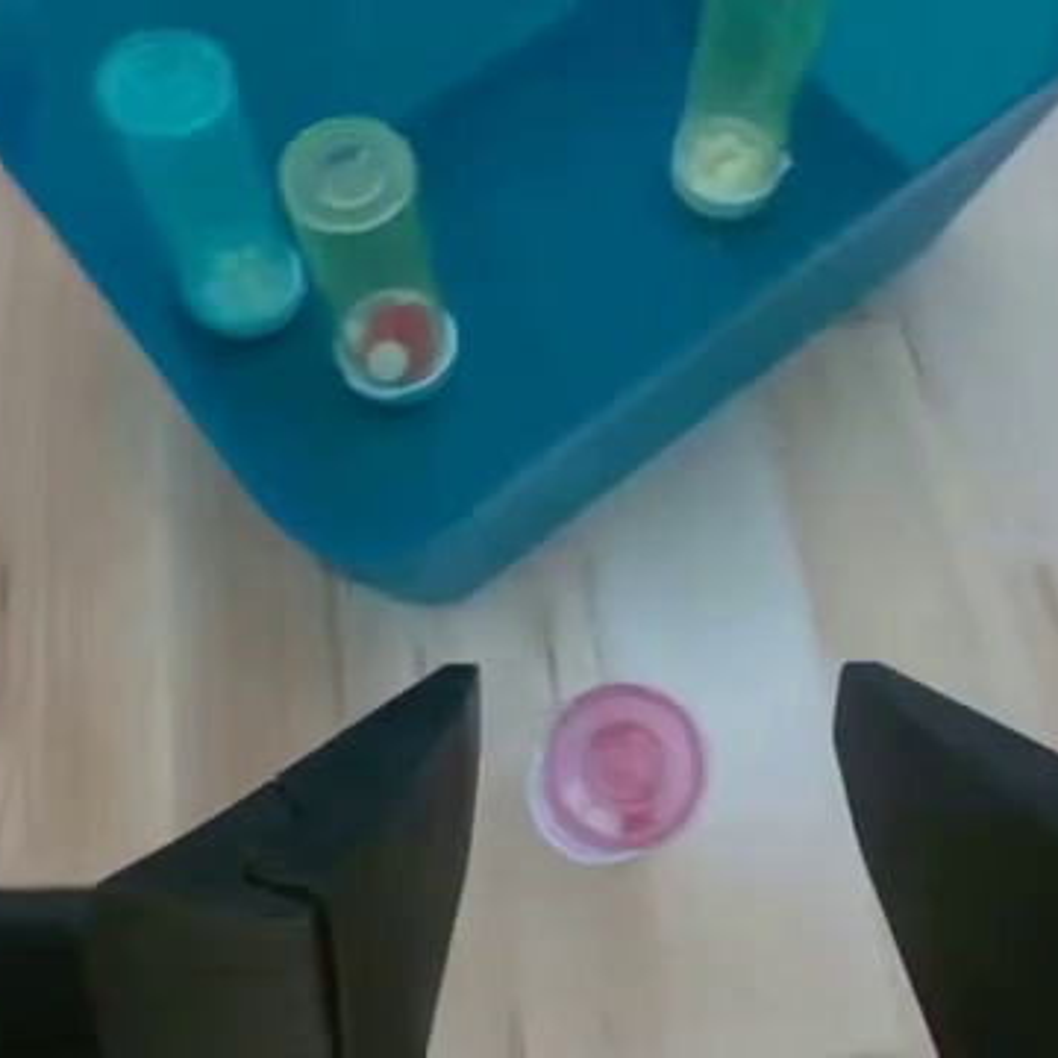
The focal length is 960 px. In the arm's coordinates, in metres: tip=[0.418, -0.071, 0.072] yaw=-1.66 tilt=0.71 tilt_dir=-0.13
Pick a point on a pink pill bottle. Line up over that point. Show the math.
Pink pill bottle: pixel (621, 771)
Spot straight below the gripper: (642, 725)
Gap right in the image ≈ -0.003 m
Gap up in the image ≈ -0.006 m
Image right, in the arm's axes = (cos(yaw), sin(yaw)) = (cos(-1.66), sin(-1.66)) = (-0.089, -0.996)
Image up, in the arm's axes = (-sin(yaw), cos(yaw)) = (0.996, -0.089)
Move = gap right × image right + gap up × image up = -0.003 × (-0.089, -0.996) + (-0.006) × (0.996, -0.089) = (-0.006, 0.004) m
Goal = tip + move = (0.418, -0.071) + (-0.006, 0.004) = (0.412, -0.067) m
Distance to move = √((-0.006)² + 0.004²) = 0.007 m
Already lined up (within 0.02 m)? 0.007 < 0.02, so yes
